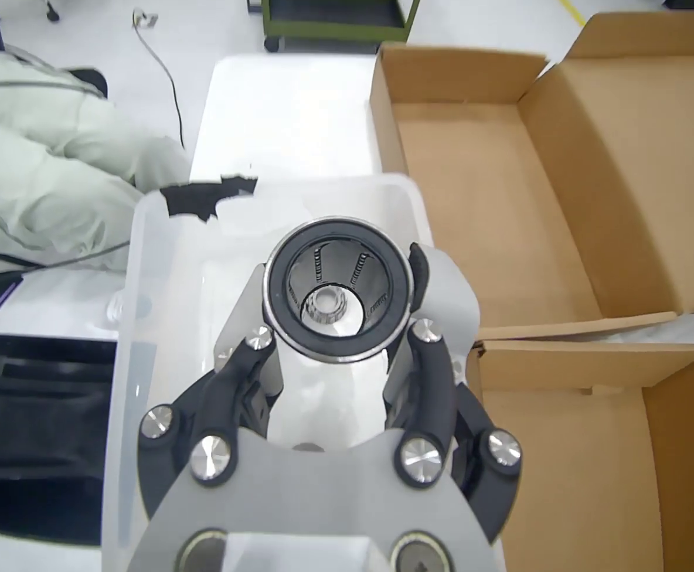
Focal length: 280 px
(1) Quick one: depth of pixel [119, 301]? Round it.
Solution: Depth: 17 in.
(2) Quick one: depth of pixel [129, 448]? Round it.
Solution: Depth: 6 in.
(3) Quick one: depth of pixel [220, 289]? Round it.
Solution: Depth: 10 in.
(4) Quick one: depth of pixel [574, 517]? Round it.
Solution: Depth: 9 in.
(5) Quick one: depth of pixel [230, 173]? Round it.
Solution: Depth: 12 in.
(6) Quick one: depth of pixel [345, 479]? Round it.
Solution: Depth: 2 in.
